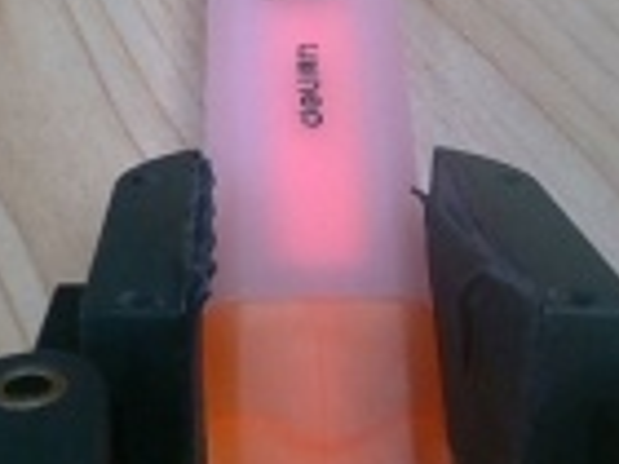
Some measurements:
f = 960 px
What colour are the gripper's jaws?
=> The jaws are a dark, nearly black colour.
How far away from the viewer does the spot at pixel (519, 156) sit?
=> 126 mm or so.
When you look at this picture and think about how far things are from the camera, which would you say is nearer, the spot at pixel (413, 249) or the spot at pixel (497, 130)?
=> The spot at pixel (413, 249), it seems.
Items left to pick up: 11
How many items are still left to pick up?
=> There are 11 items left to pick up.
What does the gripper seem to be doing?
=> Grasping or releasing a highlighter
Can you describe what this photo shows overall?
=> A pink and orange plastic object, which looks like a highlighter, sits between two dark gripper jaws. Behind it is a pale surface with a wood grain pattern.
